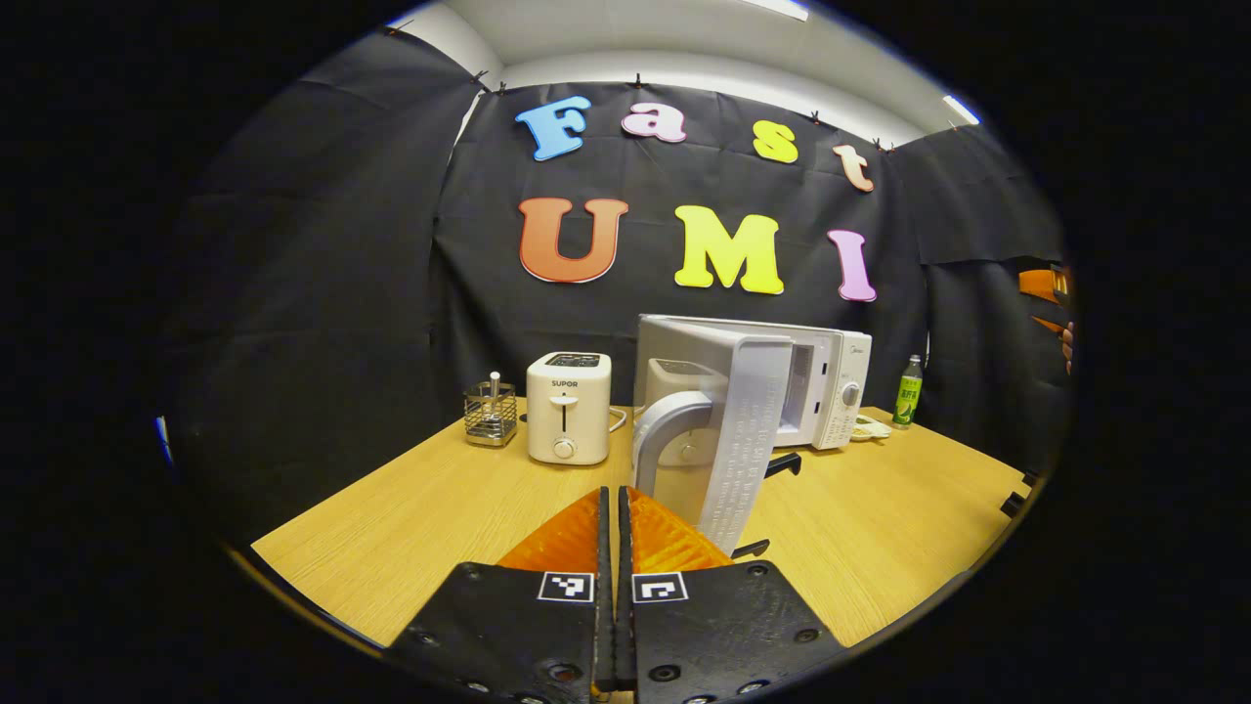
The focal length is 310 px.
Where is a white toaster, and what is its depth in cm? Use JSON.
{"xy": [571, 374], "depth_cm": 41.0}
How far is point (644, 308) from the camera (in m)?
0.83
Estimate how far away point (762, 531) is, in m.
0.28
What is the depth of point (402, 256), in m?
0.64
